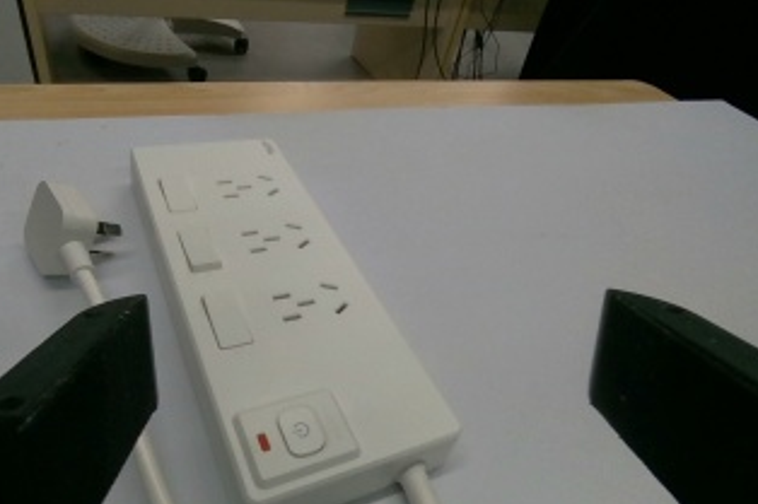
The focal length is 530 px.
Edge to edge, the power strip spans 9 centimeters.
Seen from the camera, the power strip lies at a depth of 20 centimeters.
